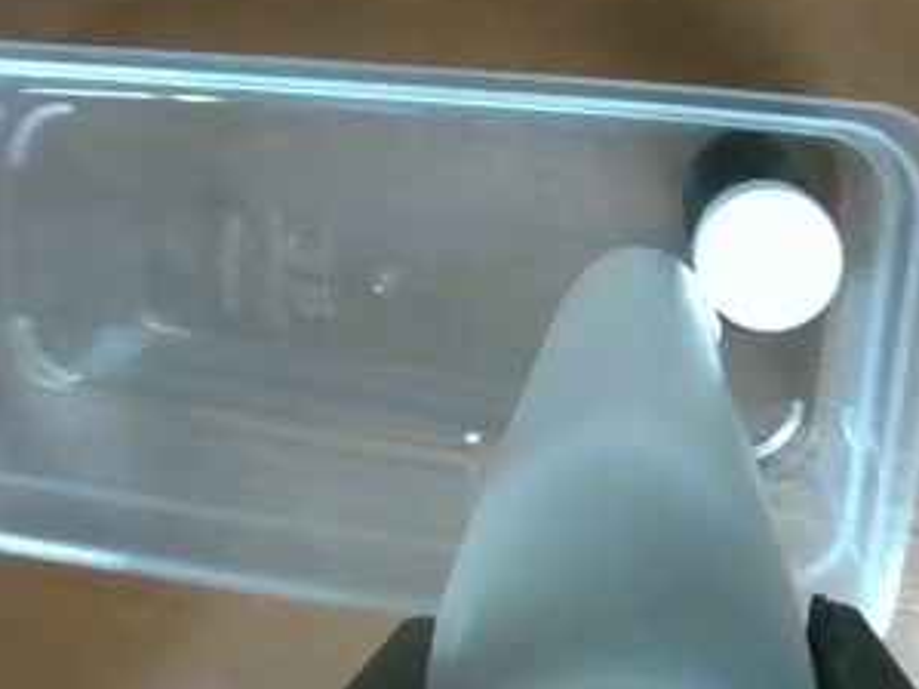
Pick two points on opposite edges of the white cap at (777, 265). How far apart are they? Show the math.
Actual span ≈ 3.1 cm
Edges: (713, 202), (820, 308)
Apparent span = √((820 − 713)² + (308 − 202)²) = 151 px
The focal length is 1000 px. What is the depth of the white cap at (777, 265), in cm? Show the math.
Depth = focal length × actual span / apparent span = 1000 × 3.1 / 151 = 20.5 cm
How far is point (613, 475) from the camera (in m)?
0.101
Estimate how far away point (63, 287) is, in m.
0.365
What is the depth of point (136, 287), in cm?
35.9
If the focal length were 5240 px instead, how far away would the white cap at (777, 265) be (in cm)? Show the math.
Depth = focal length × actual span / apparent span = 5240 × 3.1 / 151 = 107.6 cm
